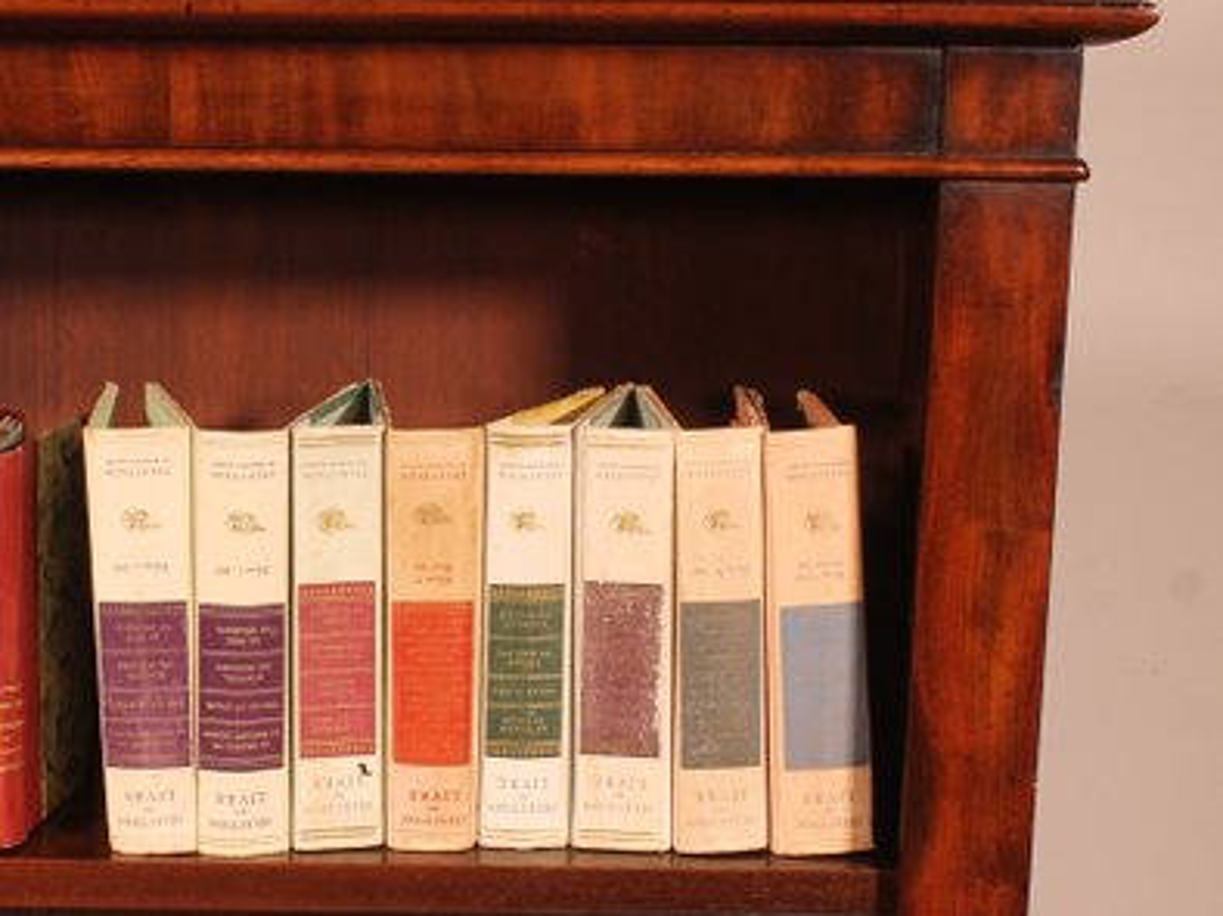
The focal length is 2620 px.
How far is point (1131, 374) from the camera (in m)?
1.53
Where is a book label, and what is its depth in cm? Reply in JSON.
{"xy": [336, 669], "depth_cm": 127.5}
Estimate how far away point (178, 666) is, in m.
1.27
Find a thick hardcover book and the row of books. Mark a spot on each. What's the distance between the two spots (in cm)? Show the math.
Thick hardcover book: at (336, 616), depth ≈ 127.2 cm
Row of books: at (482, 628), depth ≈ 127.8 cm
Gap across the image ≈ 7.1 cm
Depth gap = 127.8 − 127.2 = 0.6 cm
Total distance = √(gap across the image² + depth gap²) = √(7.1² + 0.6²) = 7.1 cm
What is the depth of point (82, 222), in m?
1.45
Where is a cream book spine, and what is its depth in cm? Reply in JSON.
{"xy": [141, 628], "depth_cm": 126.5}
